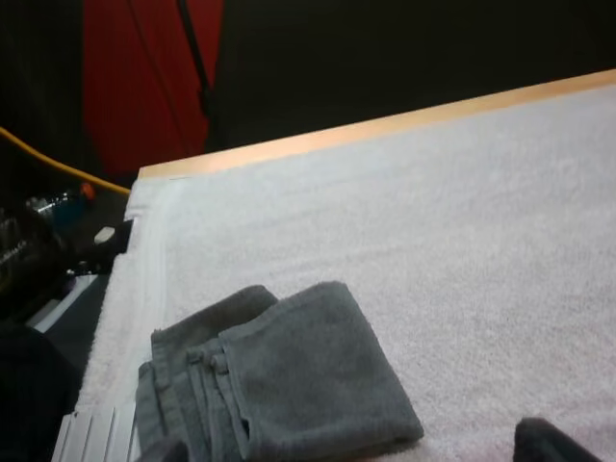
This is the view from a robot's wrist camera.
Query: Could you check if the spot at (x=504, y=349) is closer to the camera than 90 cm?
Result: Yes
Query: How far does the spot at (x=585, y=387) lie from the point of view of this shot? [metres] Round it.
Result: Depth: 0.38 m.
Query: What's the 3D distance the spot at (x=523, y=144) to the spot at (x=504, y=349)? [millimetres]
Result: Around 243 mm, point to point.
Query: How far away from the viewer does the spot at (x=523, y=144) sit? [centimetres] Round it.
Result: Somewhere near 58 cm.
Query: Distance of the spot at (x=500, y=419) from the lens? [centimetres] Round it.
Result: Its depth is about 38 cm.
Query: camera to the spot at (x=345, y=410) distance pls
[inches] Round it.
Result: 16 in, roughly.
